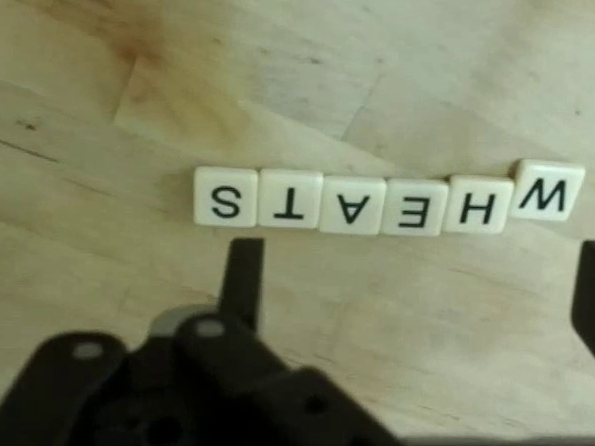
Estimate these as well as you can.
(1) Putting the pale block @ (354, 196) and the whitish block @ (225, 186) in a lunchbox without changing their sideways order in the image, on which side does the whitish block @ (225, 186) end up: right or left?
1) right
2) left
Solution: 2)
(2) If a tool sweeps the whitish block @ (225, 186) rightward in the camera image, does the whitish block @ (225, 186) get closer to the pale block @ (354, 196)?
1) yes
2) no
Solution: 1)
